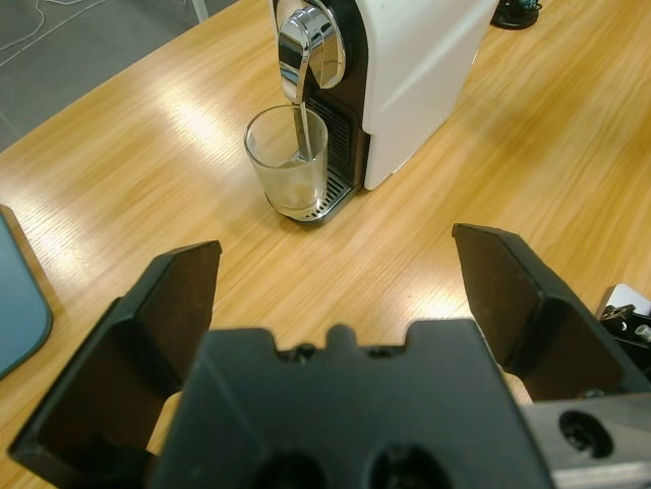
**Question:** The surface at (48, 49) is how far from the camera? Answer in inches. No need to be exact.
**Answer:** It's about 64 inches away.

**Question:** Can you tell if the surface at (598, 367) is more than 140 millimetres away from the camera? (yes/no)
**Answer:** No

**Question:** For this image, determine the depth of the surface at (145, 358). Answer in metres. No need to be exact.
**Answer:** I'd say 0.08 metres.

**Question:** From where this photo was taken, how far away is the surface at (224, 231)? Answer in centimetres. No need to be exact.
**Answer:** Estimated at 35 centimetres.

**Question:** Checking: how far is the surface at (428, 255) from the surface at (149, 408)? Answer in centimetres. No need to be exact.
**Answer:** About 31 centimetres.

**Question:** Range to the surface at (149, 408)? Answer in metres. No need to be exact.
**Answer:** 0.08 metres from the camera.

